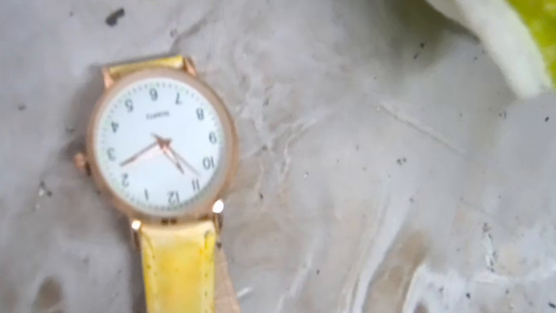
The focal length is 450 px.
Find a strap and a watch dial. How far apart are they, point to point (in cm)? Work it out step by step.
Strap: at (176, 247), depth ≈ 9.4 cm
Watch dial: at (163, 144), depth ≈ 9.3 cm
Gap across the image ≈ 2.0 cm
Depth gap = 9.4 - 9.3 = 0.1 cm
Straight-line distance = √(gap across the image² + depth gap²) = √(2.0² + 0.1²) = 2.0 cm
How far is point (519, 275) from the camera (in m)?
0.131
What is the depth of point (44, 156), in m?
0.095
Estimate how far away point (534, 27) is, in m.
0.083
